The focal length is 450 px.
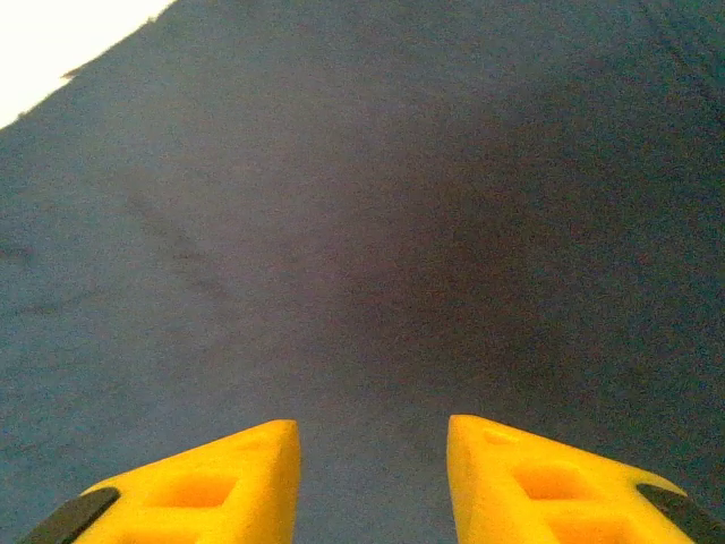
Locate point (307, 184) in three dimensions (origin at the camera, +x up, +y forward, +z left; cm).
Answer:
(3.5, 16.9, 2.1)

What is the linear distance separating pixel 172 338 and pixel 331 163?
0.308ft

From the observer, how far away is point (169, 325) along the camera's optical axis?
181 mm

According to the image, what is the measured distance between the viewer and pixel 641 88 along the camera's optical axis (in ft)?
0.42

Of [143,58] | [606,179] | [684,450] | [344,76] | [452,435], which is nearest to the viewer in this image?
[452,435]

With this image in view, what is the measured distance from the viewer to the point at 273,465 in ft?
0.23

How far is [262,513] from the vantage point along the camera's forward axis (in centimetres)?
6.5

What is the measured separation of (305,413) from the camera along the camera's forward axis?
0.15 metres

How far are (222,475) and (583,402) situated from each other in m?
0.10

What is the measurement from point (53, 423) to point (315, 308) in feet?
0.45

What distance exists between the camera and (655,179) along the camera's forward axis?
0.407 feet

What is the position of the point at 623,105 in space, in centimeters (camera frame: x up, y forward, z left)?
(5.0, 13.1, -7.7)

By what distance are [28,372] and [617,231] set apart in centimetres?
25.1

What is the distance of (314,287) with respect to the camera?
15.9 centimetres

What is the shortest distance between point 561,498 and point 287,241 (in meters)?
0.12

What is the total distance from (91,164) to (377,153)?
0.510 ft

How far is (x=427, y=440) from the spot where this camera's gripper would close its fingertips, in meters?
0.05

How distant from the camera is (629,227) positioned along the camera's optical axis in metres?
0.12

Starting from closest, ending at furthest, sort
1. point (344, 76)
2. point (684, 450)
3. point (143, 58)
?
point (684, 450) → point (344, 76) → point (143, 58)

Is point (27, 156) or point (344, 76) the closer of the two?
point (344, 76)

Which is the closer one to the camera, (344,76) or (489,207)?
(489,207)

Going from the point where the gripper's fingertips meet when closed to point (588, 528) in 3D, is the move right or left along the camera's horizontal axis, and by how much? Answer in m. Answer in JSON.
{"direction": "right", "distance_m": 0.027}

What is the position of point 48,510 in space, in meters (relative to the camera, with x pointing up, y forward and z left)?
(-0.098, 0.186, 0.132)

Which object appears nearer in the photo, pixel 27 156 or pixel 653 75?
pixel 653 75

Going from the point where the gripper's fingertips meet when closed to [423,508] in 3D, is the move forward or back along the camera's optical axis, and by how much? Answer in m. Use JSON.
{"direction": "forward", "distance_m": 0.037}

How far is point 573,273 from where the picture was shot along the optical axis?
0.13 metres

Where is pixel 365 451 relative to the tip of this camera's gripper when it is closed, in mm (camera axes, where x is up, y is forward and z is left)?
(-20, 47, 1)
